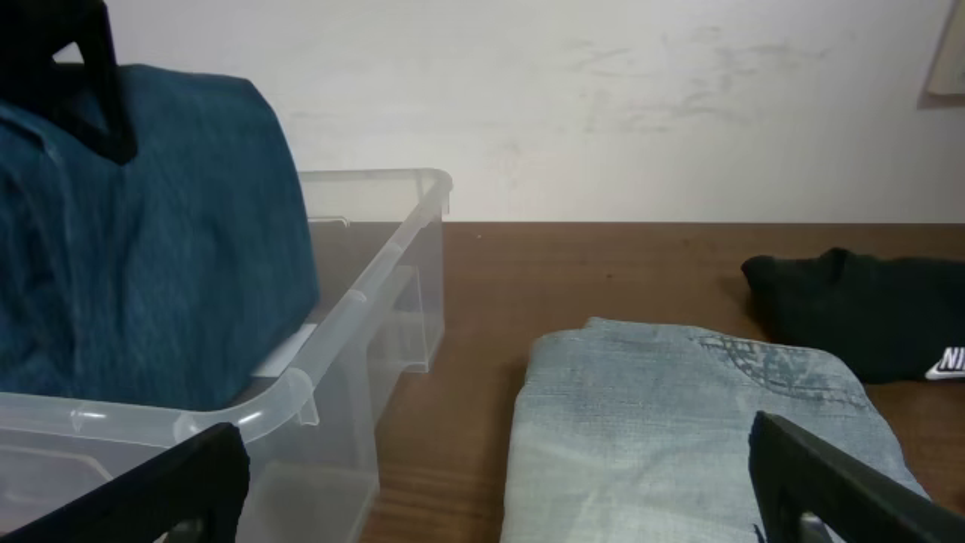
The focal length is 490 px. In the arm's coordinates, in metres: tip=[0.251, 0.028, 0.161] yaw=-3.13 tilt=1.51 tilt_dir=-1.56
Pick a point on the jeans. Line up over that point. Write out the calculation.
Jeans: at (641, 398)
Where the gripper would land: below the picture
Offset right in the picture: about 0.083 m
Offset up in the picture: about 0.139 m
Picture right, in the arm's axes = (cos(yaw), sin(yaw)) = (cos(-3.13), sin(-3.13)) = (-1.000, -0.012)
Picture up, in the arm's axes = (-sin(yaw), cos(yaw)) = (0.012, -1.000)
Move = offset right * picture right + offset up * picture up = 0.083 * (-1.000, -0.012) + 0.139 * (0.012, -1.000) = (-0.081, -0.140) m
Goal = tip + move = (0.251, 0.028) + (-0.081, -0.140) = (0.170, -0.112) m
Distance to move = sqrt((-0.081)^2 + (-0.140)^2) = 0.162 m
Lined up before the move (within 0.02 m)? 0.162 >= 0.02, so no
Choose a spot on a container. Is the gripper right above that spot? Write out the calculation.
Container: at (306, 412)
Where the gripper would land: below the picture
Offset right in the picture: about -0.072 m
Offset up in the picture: about 0.077 m
Picture right, in the arm's axes = (cos(yaw), sin(yaw)) = (cos(-3.13), sin(-3.13)) = (-1.000, -0.012)
Picture up, in the arm's axes = (-sin(yaw), cos(yaw)) = (0.012, -1.000)
Move = offset right * picture right + offset up * picture up = -0.072 * (-1.000, -0.012) + 0.077 * (0.012, -1.000) = (0.073, -0.076) m
Goal = tip + move = (0.251, 0.028) + (0.073, -0.076) = (0.324, -0.048) m
Distance to move = sqrt(0.073^2 + (-0.076)^2) = 0.105 m
Lined up (within 0.02 m)? 0.105 >= 0.02, so no
